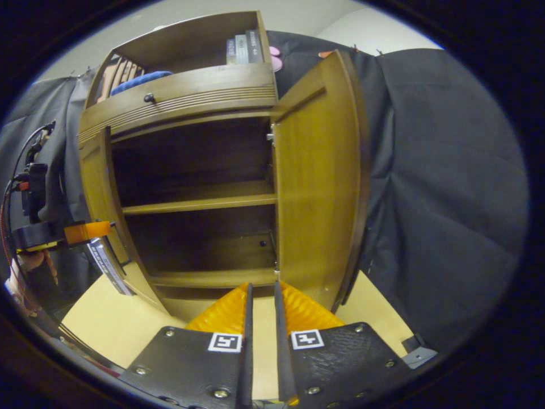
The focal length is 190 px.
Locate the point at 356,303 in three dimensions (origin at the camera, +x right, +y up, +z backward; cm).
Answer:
(27.5, -35.0, -45.8)

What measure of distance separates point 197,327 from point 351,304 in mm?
559

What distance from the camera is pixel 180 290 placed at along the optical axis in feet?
1.71

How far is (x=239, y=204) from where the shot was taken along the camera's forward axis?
1.264 ft

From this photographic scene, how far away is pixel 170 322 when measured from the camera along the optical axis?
0.38 meters

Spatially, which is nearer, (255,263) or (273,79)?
(273,79)

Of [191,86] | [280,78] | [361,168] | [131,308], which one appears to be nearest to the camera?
[361,168]

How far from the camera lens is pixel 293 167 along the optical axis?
0.26 metres

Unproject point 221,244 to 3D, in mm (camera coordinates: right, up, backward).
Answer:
(-196, -176, -672)

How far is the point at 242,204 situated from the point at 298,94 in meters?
0.27

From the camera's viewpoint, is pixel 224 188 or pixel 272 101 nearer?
pixel 272 101

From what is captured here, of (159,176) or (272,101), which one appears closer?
(272,101)

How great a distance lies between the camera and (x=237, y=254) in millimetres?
614

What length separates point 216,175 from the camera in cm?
58.8

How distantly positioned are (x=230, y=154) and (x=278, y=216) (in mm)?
328

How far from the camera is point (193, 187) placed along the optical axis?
54.0 cm

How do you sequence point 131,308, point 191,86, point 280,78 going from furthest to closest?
point 280,78 → point 131,308 → point 191,86

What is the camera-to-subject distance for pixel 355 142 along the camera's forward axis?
0.11 m

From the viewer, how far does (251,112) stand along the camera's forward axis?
31.2cm

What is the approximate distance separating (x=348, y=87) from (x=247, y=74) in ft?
1.00

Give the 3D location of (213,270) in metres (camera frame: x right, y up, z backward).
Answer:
(-0.186, -0.237, -0.523)

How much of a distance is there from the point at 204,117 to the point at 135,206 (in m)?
0.31

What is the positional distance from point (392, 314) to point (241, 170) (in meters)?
0.74
